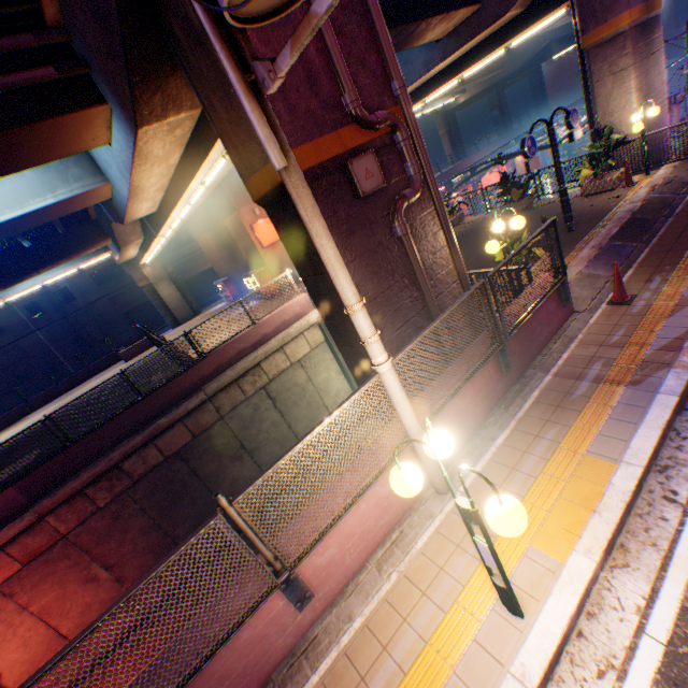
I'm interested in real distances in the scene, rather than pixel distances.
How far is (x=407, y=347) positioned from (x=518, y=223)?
16.2ft

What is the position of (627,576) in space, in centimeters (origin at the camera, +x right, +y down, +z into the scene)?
(289, 238, 351)

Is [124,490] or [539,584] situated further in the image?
[124,490]

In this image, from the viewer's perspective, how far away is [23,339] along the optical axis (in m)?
34.8

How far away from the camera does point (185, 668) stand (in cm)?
346

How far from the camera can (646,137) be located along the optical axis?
12547 millimetres

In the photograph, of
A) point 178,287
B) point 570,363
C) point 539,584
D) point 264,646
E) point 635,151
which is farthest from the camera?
point 178,287

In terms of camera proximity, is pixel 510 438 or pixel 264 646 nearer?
pixel 264 646

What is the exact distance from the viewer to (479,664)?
10.8 ft

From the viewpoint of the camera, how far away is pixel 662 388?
4918 mm

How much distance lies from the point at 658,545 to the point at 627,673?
50.8 inches

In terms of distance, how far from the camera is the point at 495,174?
4162 centimetres

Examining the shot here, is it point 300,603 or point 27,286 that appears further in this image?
point 27,286

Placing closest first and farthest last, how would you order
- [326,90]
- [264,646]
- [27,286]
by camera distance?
[264,646], [326,90], [27,286]

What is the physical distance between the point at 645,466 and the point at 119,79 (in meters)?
9.86

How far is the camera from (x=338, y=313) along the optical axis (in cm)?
649

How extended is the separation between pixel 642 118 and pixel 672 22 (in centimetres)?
4566

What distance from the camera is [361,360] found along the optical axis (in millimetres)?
6910

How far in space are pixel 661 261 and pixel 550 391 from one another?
4.71 meters

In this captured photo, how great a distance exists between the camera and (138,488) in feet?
40.9

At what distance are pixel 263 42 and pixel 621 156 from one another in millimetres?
13910

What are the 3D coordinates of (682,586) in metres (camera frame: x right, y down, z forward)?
(3.23, 2.32, 3.29)

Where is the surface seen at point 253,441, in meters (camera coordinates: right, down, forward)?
(-3.89, 4.17, 14.75)
